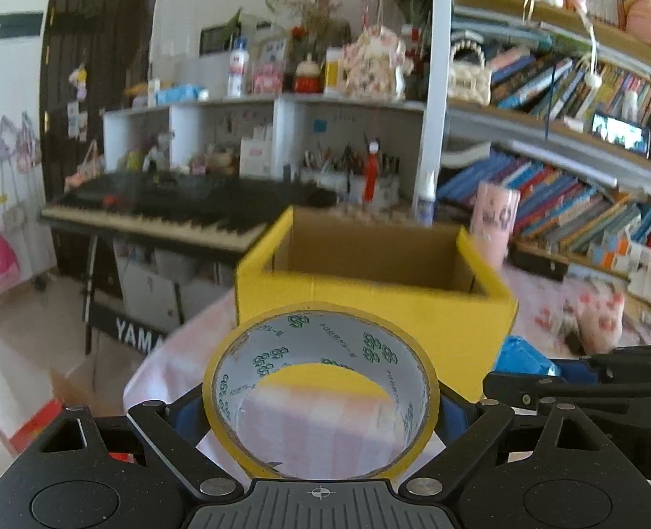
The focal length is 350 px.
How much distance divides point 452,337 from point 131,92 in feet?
4.552

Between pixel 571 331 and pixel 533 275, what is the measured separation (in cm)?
25.0

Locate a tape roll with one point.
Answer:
(321,389)

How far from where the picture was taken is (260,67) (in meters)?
0.868

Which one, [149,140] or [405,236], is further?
[149,140]

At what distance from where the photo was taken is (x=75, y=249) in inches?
72.79

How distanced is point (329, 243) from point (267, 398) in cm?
23.4

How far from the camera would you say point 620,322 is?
1.223 ft

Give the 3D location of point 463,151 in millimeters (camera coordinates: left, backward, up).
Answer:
(-310, -728, 261)

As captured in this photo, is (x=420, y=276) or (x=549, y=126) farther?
(x=549, y=126)

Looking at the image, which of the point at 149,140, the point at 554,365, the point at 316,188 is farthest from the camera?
the point at 149,140

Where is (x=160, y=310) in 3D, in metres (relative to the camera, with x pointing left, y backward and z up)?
(0.658, -1.286, -0.173)

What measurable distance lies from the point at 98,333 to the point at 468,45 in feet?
4.789

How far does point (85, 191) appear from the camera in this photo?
958mm

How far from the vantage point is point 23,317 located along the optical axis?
152.4 centimetres

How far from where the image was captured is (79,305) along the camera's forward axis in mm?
1699

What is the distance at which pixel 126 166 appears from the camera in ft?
3.821

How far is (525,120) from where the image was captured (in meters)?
0.630
